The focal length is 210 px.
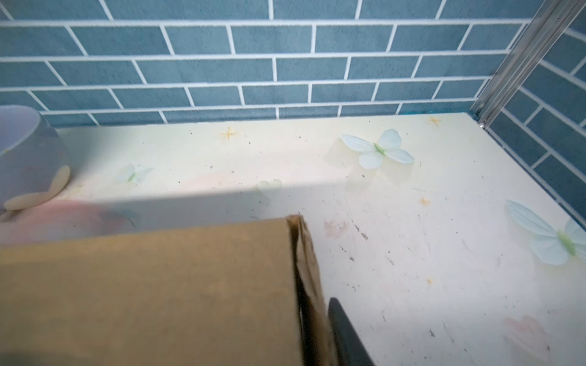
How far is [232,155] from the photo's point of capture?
1.061 ft

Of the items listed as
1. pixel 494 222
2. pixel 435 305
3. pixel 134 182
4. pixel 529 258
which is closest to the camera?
pixel 435 305

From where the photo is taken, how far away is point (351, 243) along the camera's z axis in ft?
0.79

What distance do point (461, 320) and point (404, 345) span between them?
65 millimetres

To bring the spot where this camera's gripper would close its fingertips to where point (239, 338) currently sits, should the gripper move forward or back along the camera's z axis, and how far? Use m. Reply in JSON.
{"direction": "back", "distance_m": 0.017}

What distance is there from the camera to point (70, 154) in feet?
1.04

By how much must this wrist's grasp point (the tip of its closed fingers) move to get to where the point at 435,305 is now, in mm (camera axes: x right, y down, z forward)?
(137, 55, 111)

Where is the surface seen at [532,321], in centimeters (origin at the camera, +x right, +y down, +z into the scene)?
(22.6, 11.7, 19.8)

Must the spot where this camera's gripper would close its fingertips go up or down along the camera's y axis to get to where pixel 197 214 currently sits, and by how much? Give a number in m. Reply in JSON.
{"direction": "up", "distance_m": 0.023}

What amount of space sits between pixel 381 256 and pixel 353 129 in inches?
8.62

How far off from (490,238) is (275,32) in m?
0.39

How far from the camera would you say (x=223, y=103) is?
38.8 cm

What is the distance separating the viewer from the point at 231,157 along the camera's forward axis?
32.1 cm

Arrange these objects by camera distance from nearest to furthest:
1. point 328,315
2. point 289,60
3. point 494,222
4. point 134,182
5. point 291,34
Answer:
point 328,315 → point 494,222 → point 134,182 → point 291,34 → point 289,60

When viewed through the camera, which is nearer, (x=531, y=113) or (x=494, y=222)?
(x=494, y=222)

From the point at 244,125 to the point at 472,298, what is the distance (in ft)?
1.24

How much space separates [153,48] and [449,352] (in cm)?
50.4

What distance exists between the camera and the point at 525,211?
0.28m

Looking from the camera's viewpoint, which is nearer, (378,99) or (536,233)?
(536,233)

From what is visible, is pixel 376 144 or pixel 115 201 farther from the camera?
pixel 376 144

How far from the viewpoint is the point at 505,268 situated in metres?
0.23

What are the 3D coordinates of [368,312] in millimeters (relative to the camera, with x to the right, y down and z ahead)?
(67, 109, 199)

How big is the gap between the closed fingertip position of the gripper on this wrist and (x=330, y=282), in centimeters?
13.1

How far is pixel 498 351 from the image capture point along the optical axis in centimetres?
18.4

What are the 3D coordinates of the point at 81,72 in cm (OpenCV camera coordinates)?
(-34.3, -17.7, 32.8)

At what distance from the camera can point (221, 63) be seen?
336 millimetres

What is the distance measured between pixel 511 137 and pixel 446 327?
0.40 m
